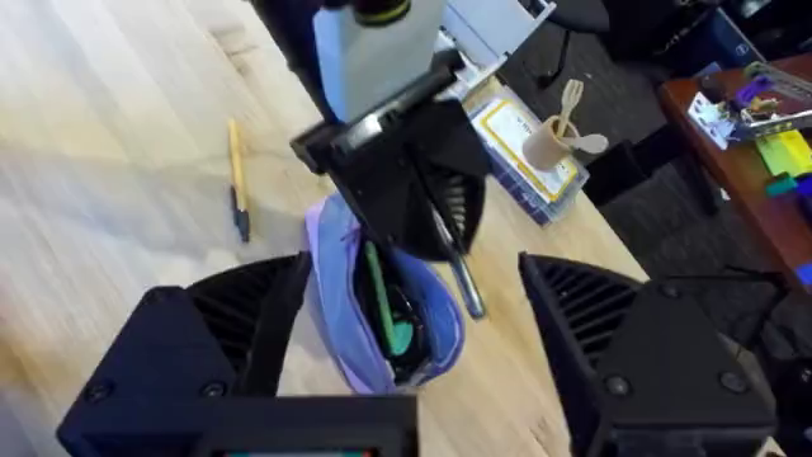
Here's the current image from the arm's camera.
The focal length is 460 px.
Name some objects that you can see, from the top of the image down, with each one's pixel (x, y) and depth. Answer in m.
- wooden fork: [572, 92]; 0.639 m
- wooden spoon: [593, 144]; 0.612 m
- beige cup: [543, 149]; 0.650 m
- clear plastic box: [544, 196]; 0.659 m
- yellow pen: [239, 197]; 0.484 m
- purple pencil case: [334, 234]; 0.451 m

